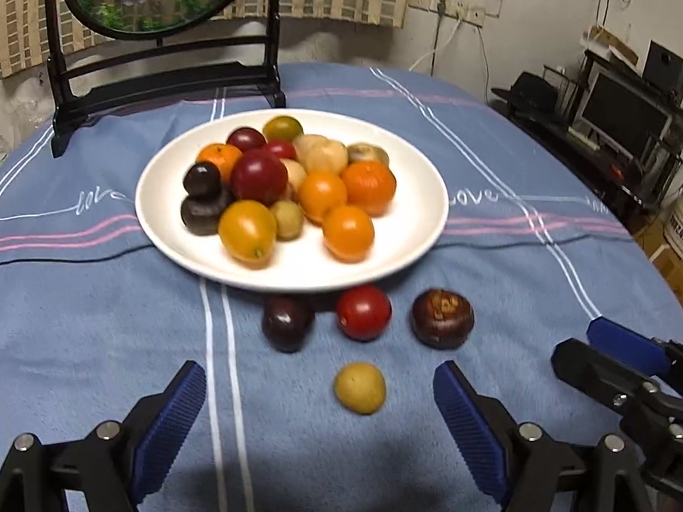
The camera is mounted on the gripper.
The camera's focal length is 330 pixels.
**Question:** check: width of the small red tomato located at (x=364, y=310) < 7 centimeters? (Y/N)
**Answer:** Y

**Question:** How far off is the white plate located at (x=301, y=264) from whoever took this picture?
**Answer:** 22.3 centimeters

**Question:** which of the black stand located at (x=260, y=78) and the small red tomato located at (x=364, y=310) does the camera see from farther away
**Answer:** The black stand

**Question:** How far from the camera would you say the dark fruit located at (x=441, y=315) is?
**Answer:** 18.8 centimeters

